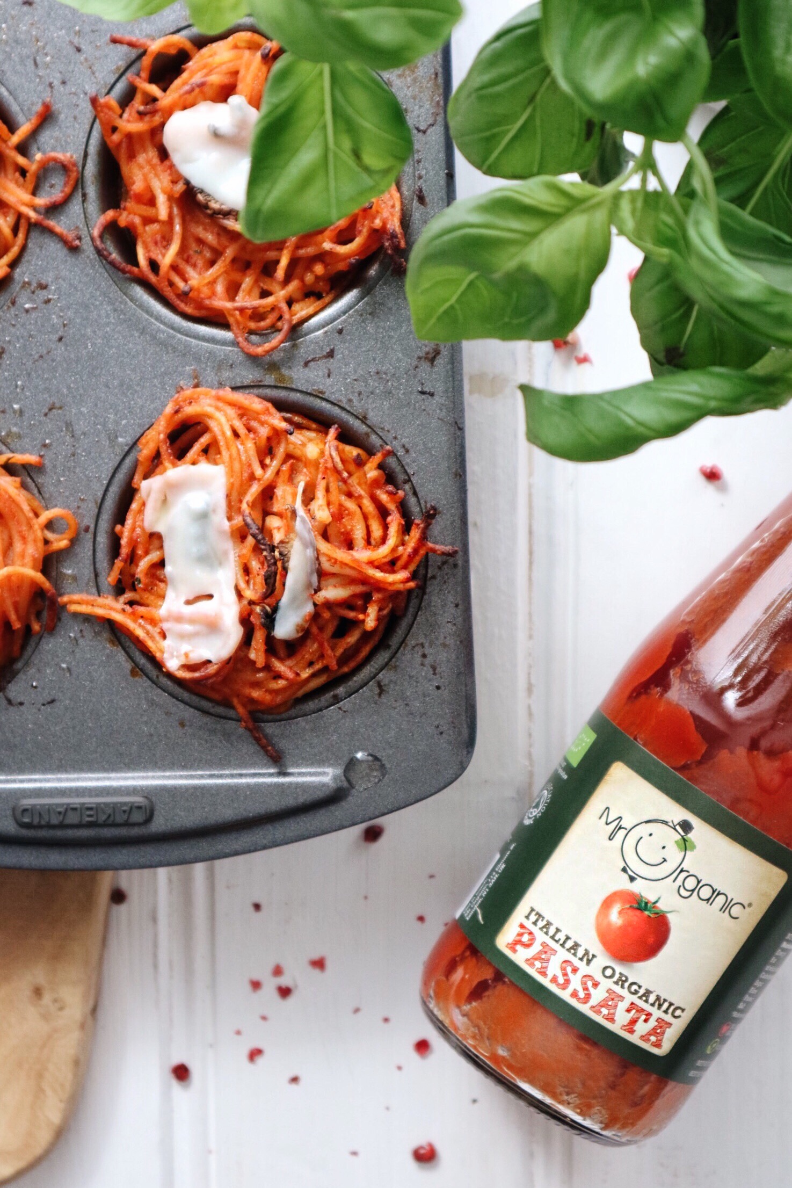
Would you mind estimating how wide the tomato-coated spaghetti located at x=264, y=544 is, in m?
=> Close to 0.074 m.
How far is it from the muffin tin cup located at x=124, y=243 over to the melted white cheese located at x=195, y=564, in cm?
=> I'd say 7.9 cm.
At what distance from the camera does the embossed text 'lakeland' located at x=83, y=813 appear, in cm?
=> Estimated at 37.7 cm.
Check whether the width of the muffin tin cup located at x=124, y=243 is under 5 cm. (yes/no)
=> No.
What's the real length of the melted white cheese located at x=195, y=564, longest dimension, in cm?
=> My estimate is 4.5 cm.
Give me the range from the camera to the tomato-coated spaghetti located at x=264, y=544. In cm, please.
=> 37.8 cm, roughly.
